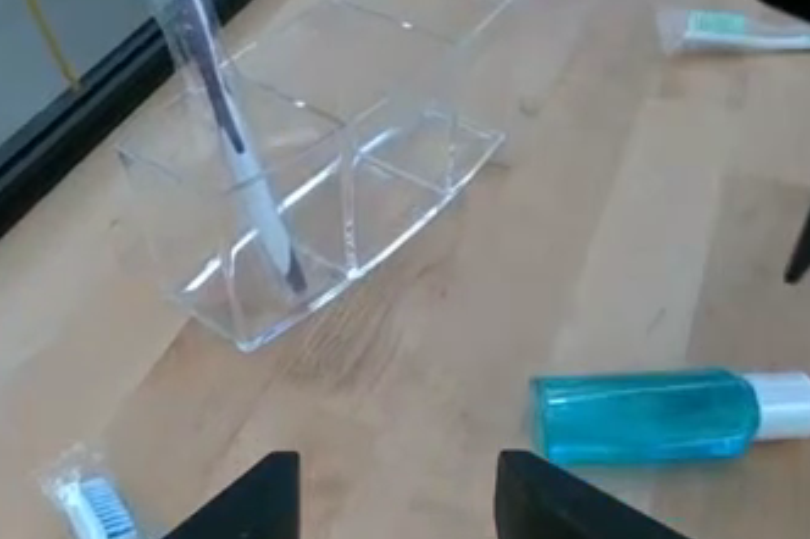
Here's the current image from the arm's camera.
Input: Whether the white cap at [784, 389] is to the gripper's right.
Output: yes
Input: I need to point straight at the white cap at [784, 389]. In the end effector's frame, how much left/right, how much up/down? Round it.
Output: 0.14m right, then 0.05m down
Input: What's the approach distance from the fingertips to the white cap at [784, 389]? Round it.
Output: approximately 0.14m
